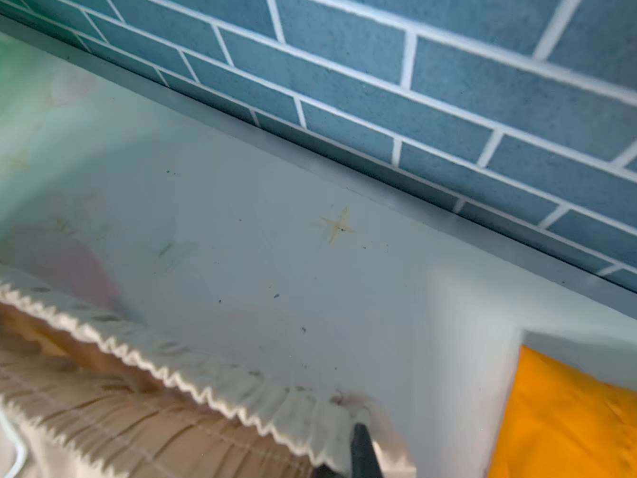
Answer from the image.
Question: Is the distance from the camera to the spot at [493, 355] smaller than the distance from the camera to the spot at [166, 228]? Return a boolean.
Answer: true

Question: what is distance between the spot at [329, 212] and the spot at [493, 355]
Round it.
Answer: The 3D distance between the spot at [329, 212] and the spot at [493, 355] comes to 0.17 m.

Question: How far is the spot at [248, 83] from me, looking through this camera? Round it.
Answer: The spot at [248, 83] sits 0.29 m from the camera.

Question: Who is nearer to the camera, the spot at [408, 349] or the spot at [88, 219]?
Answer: Depth-wise, of the spot at [408, 349] and the spot at [88, 219], the nearer is the spot at [408, 349].

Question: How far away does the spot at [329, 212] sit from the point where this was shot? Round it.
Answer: From the lens, the spot at [329, 212] is about 0.29 m away.

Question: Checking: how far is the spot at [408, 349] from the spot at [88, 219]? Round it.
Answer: The spot at [408, 349] and the spot at [88, 219] sit about 0.30 m from each other.

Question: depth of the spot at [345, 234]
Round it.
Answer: The spot at [345, 234] has a depth from the camera of 0.28 m.

